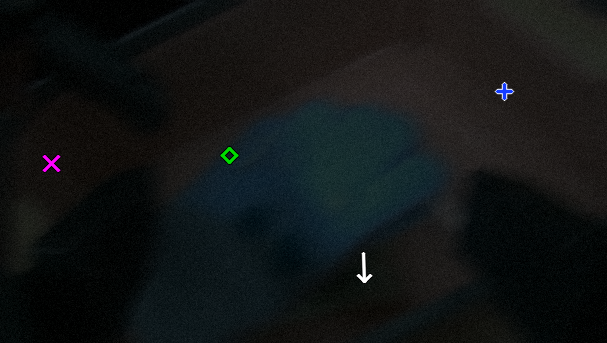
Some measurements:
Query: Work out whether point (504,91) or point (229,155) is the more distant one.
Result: point (504,91)
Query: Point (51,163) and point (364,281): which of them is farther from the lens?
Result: point (51,163)
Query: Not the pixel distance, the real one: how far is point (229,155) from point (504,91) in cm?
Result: 15.8
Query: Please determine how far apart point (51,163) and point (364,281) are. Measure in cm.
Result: 18.3
